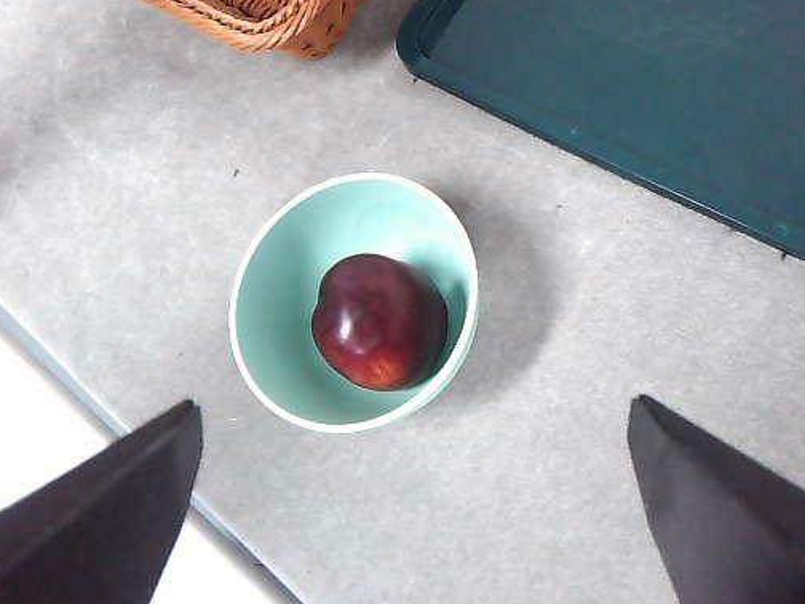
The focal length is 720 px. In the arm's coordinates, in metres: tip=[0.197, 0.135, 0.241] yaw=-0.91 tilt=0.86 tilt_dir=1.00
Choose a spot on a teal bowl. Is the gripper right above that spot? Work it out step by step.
Teal bowl: at (350, 214)
Going straight down, the gripper lands at: (594, 518)
Offset right in the picture ~ -0.101 m
Offset up in the picture ~ 0.142 m
Picture right, in the arm's axes = (cos(yaw), sin(yaw)) = (cos(-0.91), sin(-0.91)) = (0.614, -0.790)
Picture up, in the arm's axes = (-sin(yaw), cos(yaw)) = (0.790, 0.614)
Move = offset right * picture right + offset up * picture up = -0.101 * (0.614, -0.790) + 0.142 * (0.790, 0.614) = (0.050, 0.167) m
Target = tip + move = (0.197, 0.135) + (0.050, 0.167) = (0.247, 0.302) m
Distance to move = sqrt(0.050**2 + 0.167**2) = 0.174 m
Lined up (within 0.02 m)? 0.174 >= 0.02, so no
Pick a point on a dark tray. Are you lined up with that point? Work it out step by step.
Dark tray: at (709, 43)
Going straight down, the gripper lands at: (594, 518)
Offset right in the picture ~ 0.080 m
Offset up in the picture ~ 0.222 m
Picture right, in the arm's axes = (cos(yaw), sin(yaw)) = (cos(-0.91), sin(-0.91)) = (0.614, -0.790)
Picture up, in the arm's axes = (-sin(yaw), cos(yaw)) = (0.790, 0.614)
Move = offset right * picture right + offset up * picture up = 0.080 * (0.614, -0.790) + 0.222 * (0.790, 0.614) = (0.225, 0.073) m
Target = tip + move = (0.197, 0.135) + (0.225, 0.073) = (0.422, 0.208) m
Distance to move = sqrt(0.225**2 + 0.073**2) = 0.237 m
Lined up (within 0.02 m)? 0.237 >= 0.02, so no
